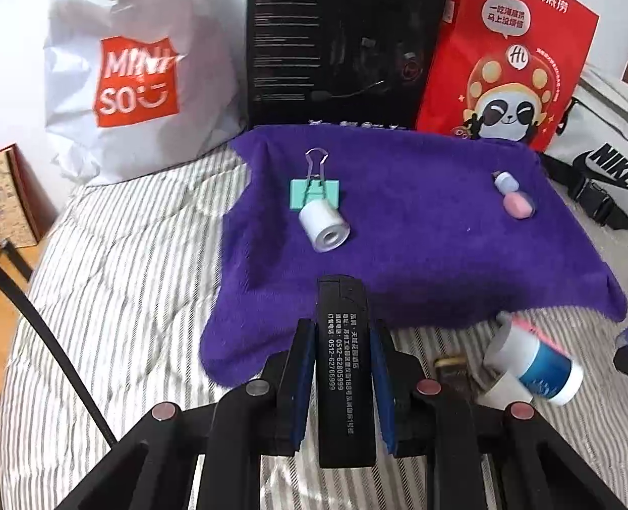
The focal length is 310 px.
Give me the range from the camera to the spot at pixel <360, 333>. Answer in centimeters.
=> 11 centimeters
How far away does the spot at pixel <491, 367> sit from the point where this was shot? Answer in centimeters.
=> 18 centimeters
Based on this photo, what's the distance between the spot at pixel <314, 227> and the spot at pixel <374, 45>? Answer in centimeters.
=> 22 centimeters
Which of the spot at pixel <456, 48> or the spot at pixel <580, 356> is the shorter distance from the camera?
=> the spot at pixel <580, 356>
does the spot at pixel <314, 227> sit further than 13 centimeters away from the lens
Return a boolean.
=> true
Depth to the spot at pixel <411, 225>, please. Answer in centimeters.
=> 27 centimeters
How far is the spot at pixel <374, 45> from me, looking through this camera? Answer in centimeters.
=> 27 centimeters
